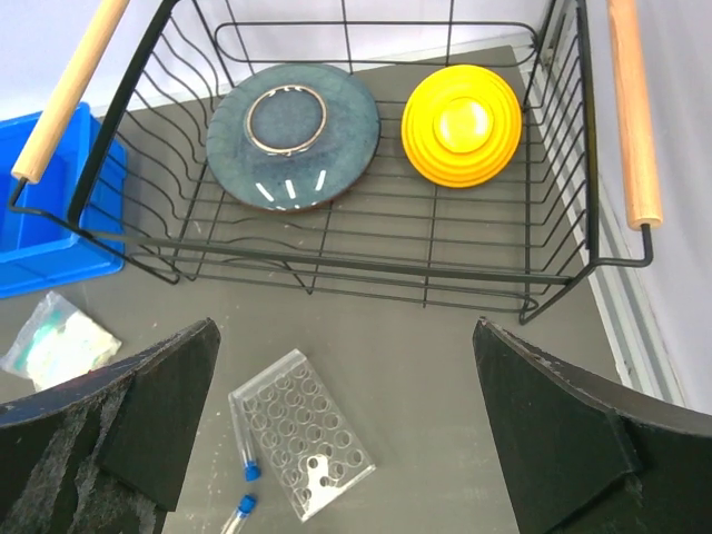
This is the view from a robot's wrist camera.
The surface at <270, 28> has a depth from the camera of 21.2 in.
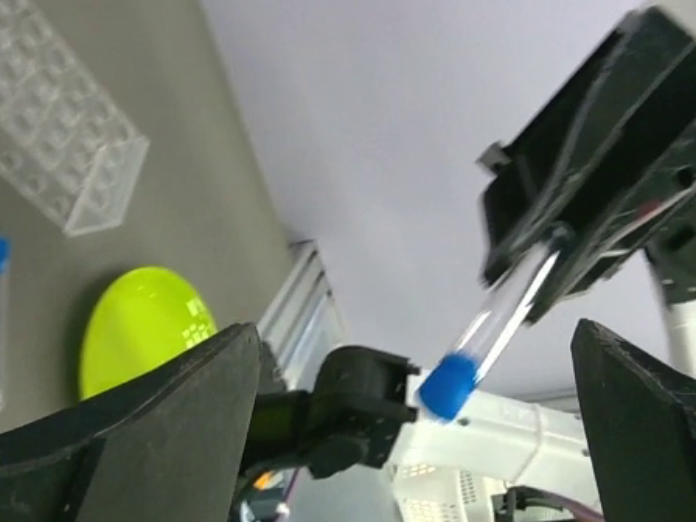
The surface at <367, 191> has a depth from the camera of 28.7 in.
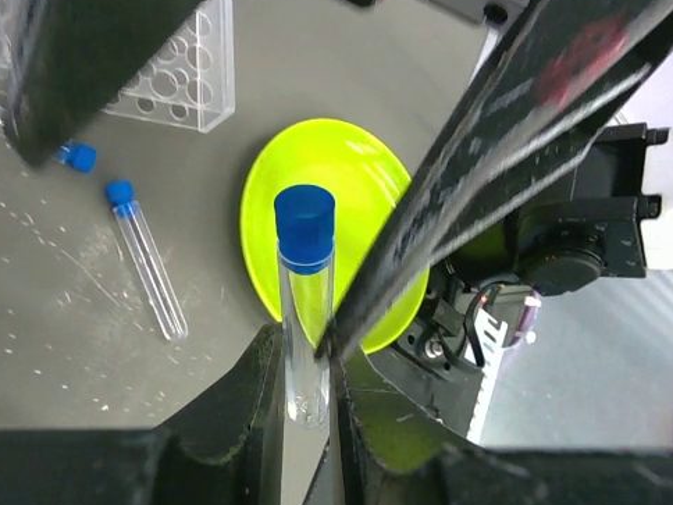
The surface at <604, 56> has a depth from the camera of 3.0 in.
